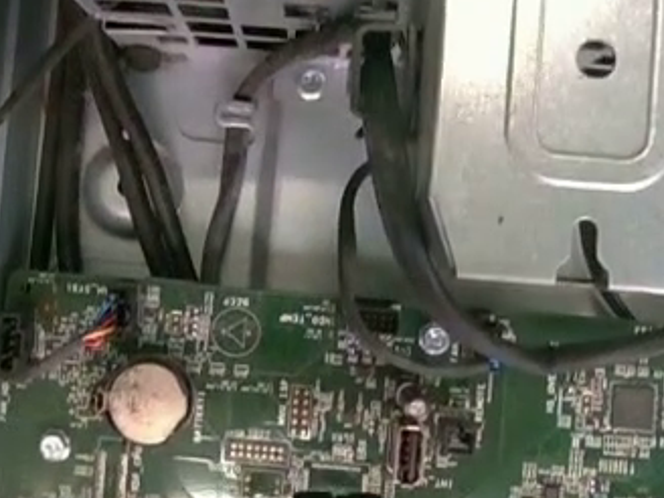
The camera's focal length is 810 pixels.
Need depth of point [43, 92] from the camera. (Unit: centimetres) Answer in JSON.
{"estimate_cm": 21.5}

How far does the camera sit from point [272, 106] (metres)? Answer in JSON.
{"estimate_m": 0.220}

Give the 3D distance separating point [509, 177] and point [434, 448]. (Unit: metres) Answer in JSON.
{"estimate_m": 0.103}

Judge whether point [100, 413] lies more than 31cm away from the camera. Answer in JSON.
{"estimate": false}

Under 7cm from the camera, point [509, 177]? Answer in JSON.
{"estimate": false}

